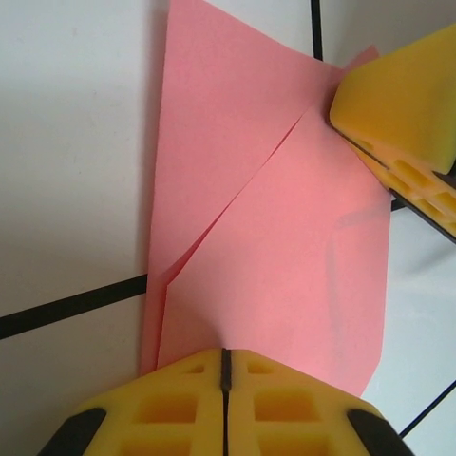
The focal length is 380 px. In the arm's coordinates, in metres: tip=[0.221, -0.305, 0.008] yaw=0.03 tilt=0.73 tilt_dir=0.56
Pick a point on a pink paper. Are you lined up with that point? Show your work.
Pink paper: pixel (237, 89)
Where the gripper would land if it went straight down: (220, 363)
Gap right in the image: about 0.004 m
Gap up in the image: about 0.067 m
Image right, in the arm's axes = (cos(yaw), sin(yaw)) = (cos(0.03), sin(0.03)) = (1.000, 0.030)
Image up, in the arm's axes = (-sin(yaw), cos(yaw)) = (-0.030, 1.000)
Move = gap right * image right + gap up * image up = 0.004 * (1.000, 0.030) + 0.067 * (-0.030, 1.000) = (0.002, 0.067) m
Target = tip + move = (0.221, -0.305) + (0.002, 0.067) = (0.223, -0.238) m
Distance to move = sqrt(0.002^2 + 0.067^2) = 0.067 m
Lined up (within 0.02 m)? 0.067 >= 0.02, so no
